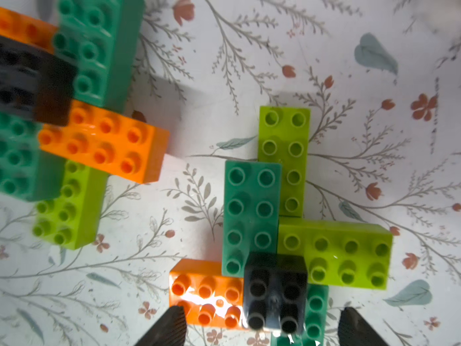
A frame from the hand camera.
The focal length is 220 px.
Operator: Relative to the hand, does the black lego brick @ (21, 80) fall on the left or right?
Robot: left
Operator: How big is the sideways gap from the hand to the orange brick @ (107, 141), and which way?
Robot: 3.5 in to the left
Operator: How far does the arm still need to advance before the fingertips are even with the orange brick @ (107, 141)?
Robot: 2.5 in
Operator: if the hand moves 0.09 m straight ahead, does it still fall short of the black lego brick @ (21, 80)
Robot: nope
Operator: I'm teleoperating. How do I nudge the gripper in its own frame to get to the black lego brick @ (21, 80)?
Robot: 4.7 in to the left, 3.4 in up, 2.2 in forward
